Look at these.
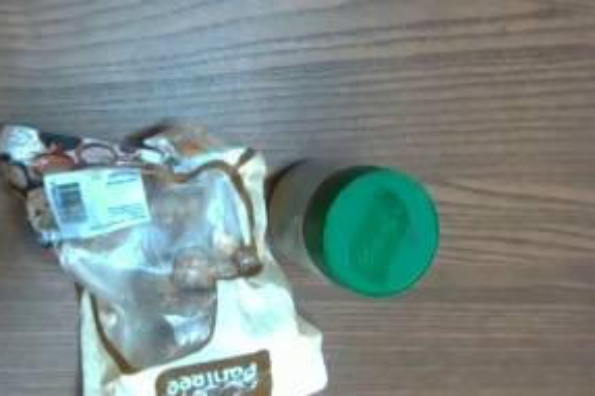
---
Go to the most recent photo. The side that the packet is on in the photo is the left.
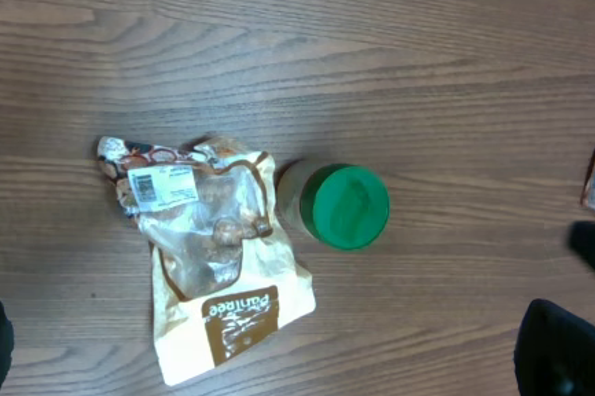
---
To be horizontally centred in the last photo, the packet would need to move right.
